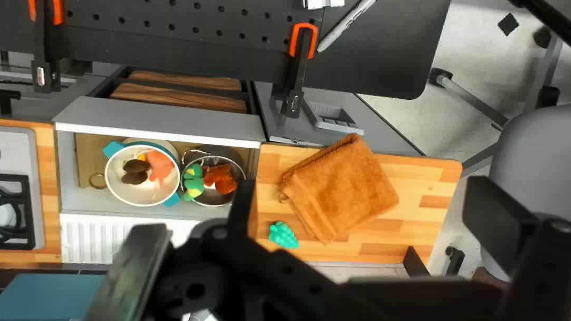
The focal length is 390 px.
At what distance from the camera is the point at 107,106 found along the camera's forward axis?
2.332 ft

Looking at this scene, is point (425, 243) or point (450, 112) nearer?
point (425, 243)

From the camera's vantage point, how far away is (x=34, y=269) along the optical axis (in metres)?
0.673

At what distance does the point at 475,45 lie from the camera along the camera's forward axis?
1.196 m

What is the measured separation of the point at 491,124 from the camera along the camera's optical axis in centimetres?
131.1

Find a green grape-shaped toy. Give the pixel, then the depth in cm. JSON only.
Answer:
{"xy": [282, 236], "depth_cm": 70.5}

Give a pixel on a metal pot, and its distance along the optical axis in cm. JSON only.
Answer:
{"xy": [213, 203], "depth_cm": 75.5}

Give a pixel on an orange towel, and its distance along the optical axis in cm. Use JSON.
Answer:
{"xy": [342, 187], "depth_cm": 68.9}

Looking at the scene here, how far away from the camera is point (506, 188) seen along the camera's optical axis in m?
0.827

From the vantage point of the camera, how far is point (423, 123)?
1.287 metres

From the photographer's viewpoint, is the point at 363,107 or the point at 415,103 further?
the point at 415,103

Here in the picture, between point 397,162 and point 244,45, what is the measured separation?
1.297ft

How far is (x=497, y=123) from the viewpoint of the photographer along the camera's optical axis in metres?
1.174

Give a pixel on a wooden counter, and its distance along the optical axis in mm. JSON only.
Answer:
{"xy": [419, 182], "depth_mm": 729}

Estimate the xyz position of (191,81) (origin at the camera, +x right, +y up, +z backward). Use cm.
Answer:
(-24.6, 20.8, -102.0)

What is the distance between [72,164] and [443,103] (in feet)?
3.578

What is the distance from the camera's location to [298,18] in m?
0.426

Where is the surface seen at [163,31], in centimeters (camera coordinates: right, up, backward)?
(-13.2, 13.9, -41.8)

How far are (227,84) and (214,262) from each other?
3.250ft

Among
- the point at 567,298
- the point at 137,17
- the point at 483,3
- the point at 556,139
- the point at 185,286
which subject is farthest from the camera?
the point at 483,3

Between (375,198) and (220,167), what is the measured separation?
11.76 inches
